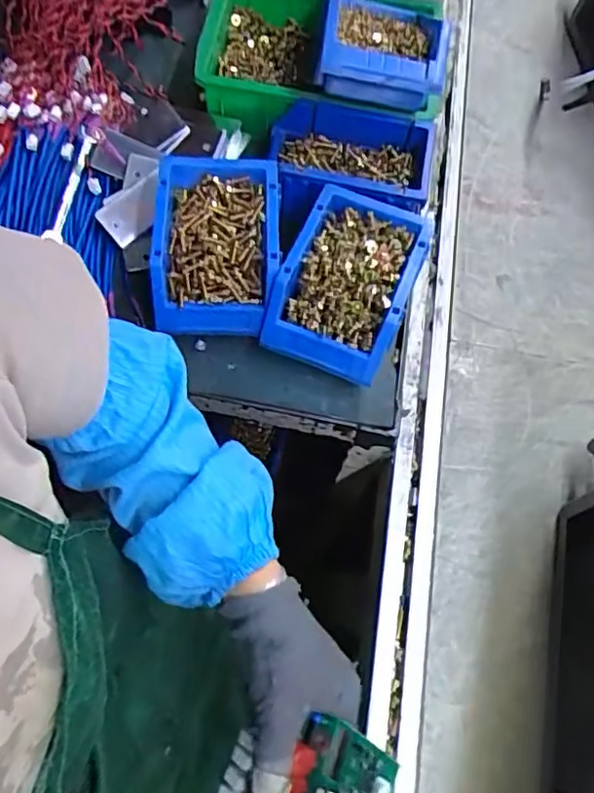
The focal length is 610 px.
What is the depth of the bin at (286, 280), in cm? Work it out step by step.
Edge pixels: (375, 201), (313, 366)
Actual span ≈ 15.6 cm
Span in pixels = √((375 − 313)² + (366 − 201)²) = 176 px
Depth = focal length × actual span / span in pixels = 610 × 15.6 / 176 = 54.1 cm
